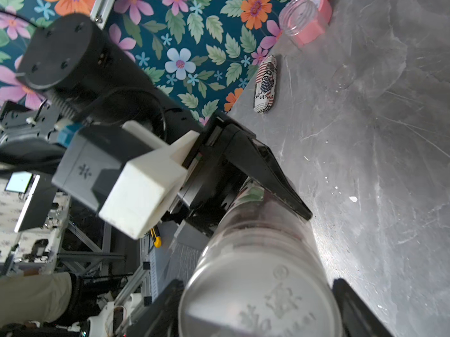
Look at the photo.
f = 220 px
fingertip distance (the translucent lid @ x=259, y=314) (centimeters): 2
